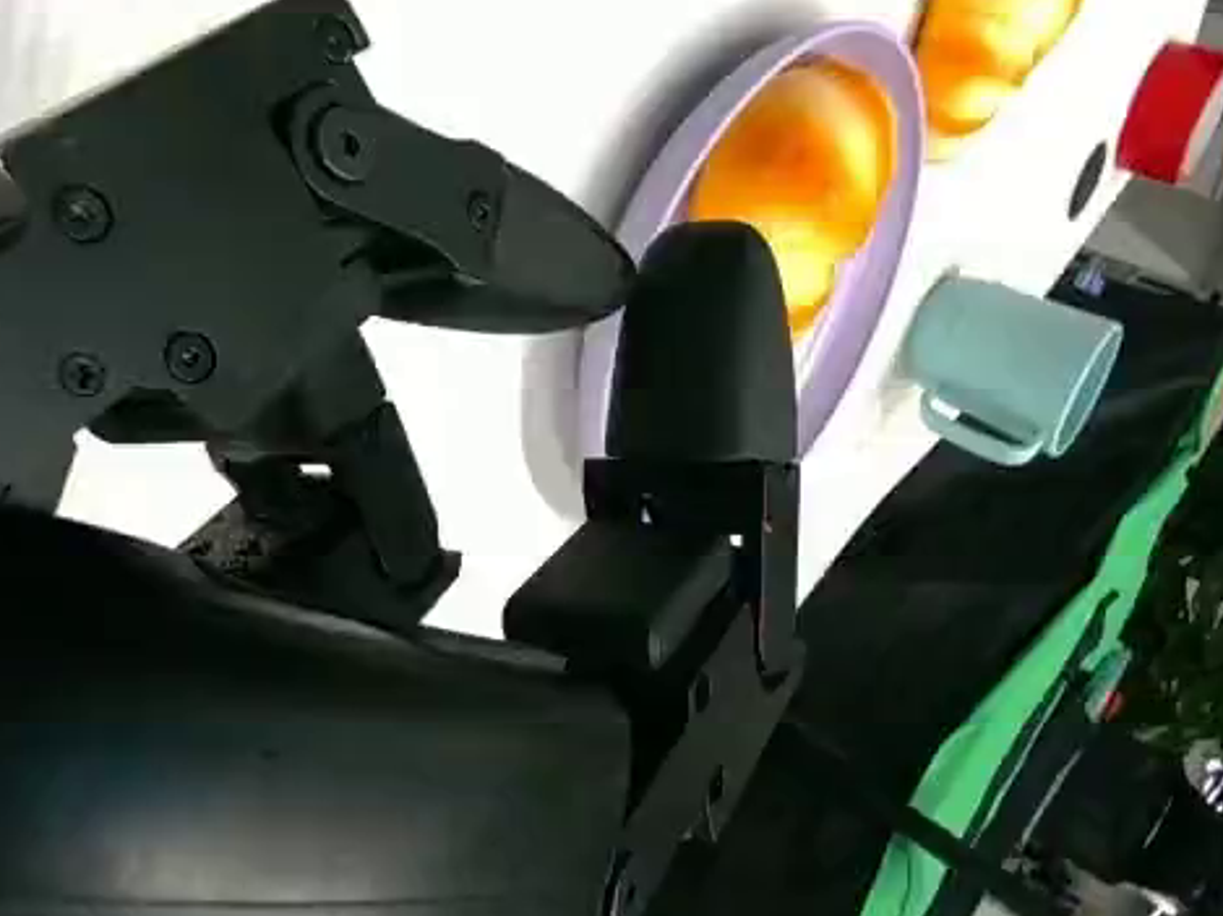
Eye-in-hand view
need width of the mug
Use inches.
Answer: 4.4 in.
Now determine: the plate or the mug, which is farther from the camera?
Answer: The mug.
